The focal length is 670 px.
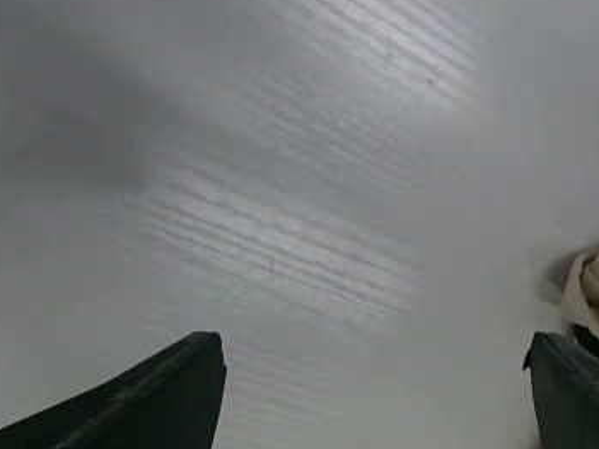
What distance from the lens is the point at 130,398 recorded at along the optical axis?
0.106 metres

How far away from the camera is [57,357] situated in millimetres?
200

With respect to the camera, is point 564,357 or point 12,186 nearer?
point 564,357

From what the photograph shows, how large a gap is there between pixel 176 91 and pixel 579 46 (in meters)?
0.127

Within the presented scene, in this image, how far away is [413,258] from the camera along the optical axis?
0.739ft

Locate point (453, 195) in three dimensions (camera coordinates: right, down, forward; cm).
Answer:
(5.1, -1.0, 21.9)

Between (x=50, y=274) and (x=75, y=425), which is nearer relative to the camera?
(x=75, y=425)

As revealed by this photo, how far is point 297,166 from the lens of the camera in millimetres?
197

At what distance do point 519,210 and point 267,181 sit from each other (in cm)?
9.4

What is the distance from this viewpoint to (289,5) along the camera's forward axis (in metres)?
0.177

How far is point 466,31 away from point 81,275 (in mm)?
129

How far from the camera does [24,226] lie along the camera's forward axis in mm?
182

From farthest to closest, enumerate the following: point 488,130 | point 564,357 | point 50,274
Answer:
1. point 488,130
2. point 50,274
3. point 564,357

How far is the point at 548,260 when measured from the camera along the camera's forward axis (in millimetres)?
246

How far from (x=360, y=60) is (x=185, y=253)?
0.074 meters

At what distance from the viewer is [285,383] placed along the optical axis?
0.231 metres

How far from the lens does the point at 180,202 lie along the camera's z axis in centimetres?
19.1

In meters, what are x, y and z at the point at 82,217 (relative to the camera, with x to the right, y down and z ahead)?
(-0.056, -0.001, 0.185)

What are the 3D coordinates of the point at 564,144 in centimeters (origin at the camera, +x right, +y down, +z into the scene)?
(9.2, -2.8, 22.5)

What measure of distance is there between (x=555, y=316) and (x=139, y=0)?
19.2cm

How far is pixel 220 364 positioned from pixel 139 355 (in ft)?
0.204

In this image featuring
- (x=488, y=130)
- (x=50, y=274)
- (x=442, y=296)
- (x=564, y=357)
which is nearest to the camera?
(x=564, y=357)
